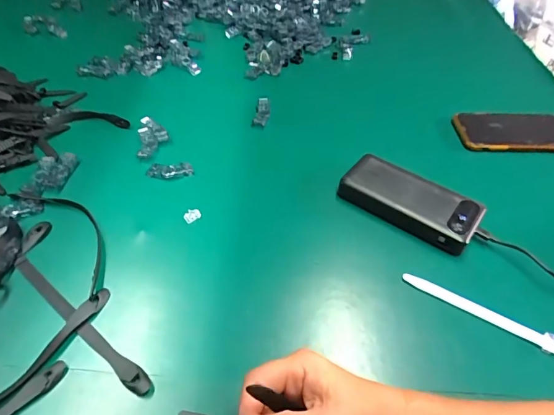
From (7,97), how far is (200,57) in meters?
0.33

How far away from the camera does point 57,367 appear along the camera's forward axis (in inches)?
13.51

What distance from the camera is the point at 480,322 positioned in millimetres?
386

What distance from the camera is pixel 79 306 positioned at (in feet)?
1.25

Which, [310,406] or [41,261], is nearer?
[310,406]

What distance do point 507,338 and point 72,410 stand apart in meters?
0.39

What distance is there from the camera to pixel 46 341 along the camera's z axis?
0.36 metres

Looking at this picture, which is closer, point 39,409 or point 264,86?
point 39,409

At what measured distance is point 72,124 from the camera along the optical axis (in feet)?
1.93

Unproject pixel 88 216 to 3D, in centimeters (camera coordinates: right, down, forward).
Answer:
(-22.0, 1.0, 46.5)

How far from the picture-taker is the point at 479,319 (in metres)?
0.39

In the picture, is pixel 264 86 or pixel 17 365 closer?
pixel 17 365

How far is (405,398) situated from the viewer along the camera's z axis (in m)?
0.28

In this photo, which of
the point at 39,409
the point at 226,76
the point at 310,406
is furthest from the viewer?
the point at 226,76

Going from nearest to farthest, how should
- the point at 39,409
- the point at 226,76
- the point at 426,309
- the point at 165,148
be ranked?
the point at 39,409, the point at 426,309, the point at 165,148, the point at 226,76

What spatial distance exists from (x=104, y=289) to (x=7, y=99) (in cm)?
35.1

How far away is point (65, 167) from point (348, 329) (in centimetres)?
40.5

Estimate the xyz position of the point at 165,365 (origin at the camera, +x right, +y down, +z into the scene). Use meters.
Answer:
(-0.098, 0.139, 0.351)

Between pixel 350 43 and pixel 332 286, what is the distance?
0.55m

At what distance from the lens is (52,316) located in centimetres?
37.8

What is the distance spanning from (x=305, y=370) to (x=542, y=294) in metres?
0.30

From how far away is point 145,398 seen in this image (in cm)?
33.2

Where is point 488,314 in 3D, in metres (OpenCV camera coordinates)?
(0.204, 0.104, 0.388)
